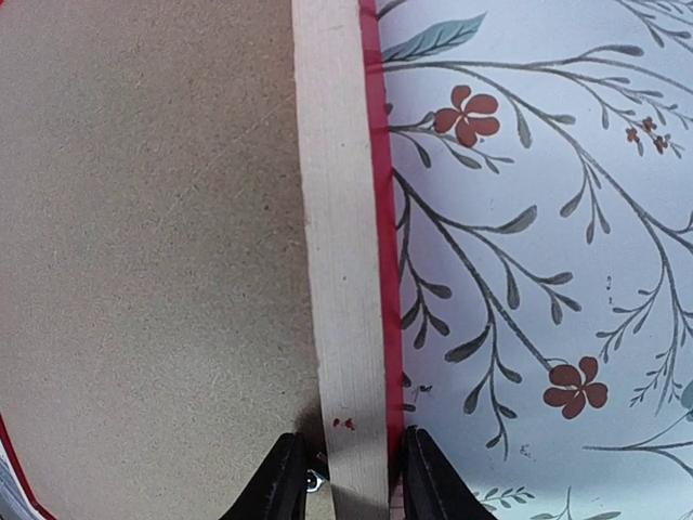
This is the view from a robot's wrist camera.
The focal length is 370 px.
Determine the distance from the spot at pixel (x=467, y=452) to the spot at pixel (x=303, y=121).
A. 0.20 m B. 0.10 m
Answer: B
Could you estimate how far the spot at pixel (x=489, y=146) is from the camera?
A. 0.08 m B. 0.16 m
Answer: A
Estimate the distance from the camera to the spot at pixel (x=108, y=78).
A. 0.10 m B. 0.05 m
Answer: A
